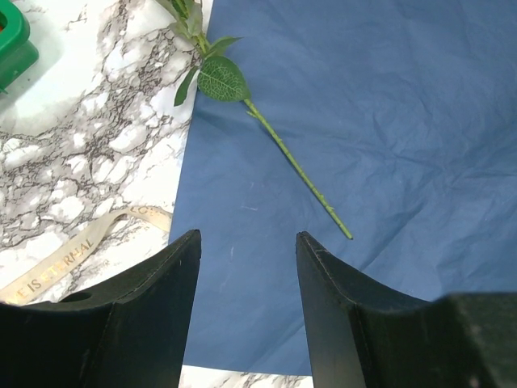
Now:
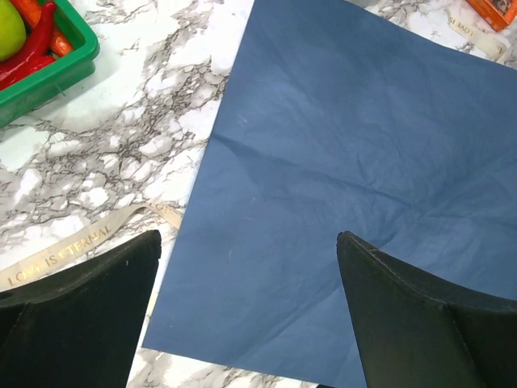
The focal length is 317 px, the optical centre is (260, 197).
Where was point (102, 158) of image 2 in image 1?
[68, 162]
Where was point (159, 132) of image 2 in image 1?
[129, 120]
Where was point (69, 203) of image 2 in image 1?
[41, 219]
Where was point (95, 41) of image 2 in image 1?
[20, 19]
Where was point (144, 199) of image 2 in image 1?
[125, 203]
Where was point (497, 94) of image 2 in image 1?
out of view
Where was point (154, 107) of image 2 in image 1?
[119, 91]
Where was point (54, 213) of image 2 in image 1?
[26, 233]
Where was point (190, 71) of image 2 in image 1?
[155, 39]
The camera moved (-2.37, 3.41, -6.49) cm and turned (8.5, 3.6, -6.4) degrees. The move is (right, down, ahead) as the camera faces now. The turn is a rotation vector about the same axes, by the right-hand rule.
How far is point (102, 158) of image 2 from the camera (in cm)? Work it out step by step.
In image 1: (68, 162)
Lens distortion: small
Corrected for the turn = (68, 162) rotated by (-8.5, -3.6, 6.4) degrees = (45, 186)
Parallax in x = 45 − 102 = -57 px
Pixels from centre = 45 − 260 = -215 px
Depth = (focal length × move right − pixels from centre × move ahead) ÷ parallax = (317 × (-2.37) − (-215) × (-6.49)) ÷ (-57) = (-751.29 − 1395.35) ÷ (-57) = -2146.64 ÷ (-57) = 37.7 cm
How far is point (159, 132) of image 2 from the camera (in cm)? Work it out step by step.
In image 1: (129, 120)
Lens distortion: small
Corrected for the turn = (129, 120) rotated by (-8.5, -3.6, 6.4) degrees = (116, 152)
Parallax in x = 116 − 159 = -43 px
Pixels from centre = 116 − 260 = -144 px
Depth = (focal length × move right − pixels from centre × move ahead) ÷ parallax = (317 × (-2.37) − (-144) × (-6.49)) ÷ (-43) = (-751.29 − 934.56) ÷ (-43) = -1685.85 ÷ (-43) = 39.2 cm
